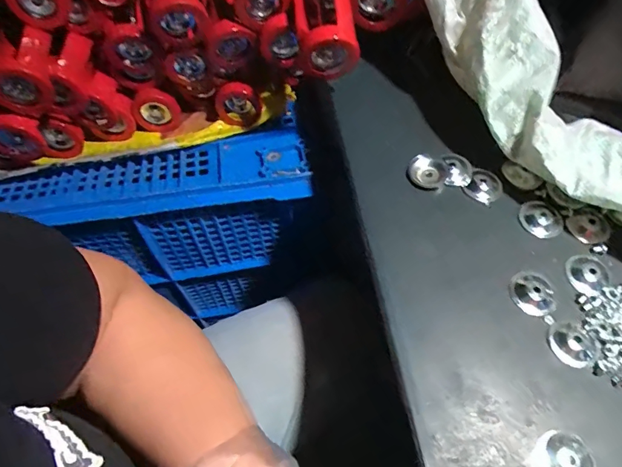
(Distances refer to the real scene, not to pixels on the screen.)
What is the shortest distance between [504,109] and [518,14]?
0.087 meters

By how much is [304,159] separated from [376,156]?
12.7cm

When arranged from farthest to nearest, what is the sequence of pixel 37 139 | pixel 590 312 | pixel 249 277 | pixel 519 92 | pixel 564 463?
pixel 249 277
pixel 37 139
pixel 519 92
pixel 590 312
pixel 564 463

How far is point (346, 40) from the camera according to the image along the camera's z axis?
1.232 ft

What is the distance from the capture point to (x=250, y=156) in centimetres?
49.5

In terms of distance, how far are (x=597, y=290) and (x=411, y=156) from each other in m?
0.174

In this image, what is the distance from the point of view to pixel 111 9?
0.481m

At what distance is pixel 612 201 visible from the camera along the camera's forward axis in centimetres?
30.2

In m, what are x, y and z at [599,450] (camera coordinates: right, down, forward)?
(0.178, 0.134, 0.265)

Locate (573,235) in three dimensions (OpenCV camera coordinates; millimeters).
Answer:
(211, 2, 346)

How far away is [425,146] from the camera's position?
37.2 centimetres

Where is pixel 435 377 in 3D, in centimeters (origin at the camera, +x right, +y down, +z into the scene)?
(8.3, 9.6, 28.6)

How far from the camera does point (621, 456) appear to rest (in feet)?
0.864

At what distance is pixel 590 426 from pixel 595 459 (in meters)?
0.019

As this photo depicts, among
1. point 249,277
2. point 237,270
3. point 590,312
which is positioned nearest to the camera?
point 590,312

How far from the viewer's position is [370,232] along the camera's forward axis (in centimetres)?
34.9

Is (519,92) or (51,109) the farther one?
(51,109)

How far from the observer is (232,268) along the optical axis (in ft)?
1.925

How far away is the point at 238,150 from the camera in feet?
1.676

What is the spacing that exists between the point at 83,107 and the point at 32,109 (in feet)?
0.163

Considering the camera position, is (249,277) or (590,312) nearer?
(590,312)

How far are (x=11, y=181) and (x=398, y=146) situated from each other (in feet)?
1.484

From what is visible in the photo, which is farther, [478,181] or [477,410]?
[478,181]
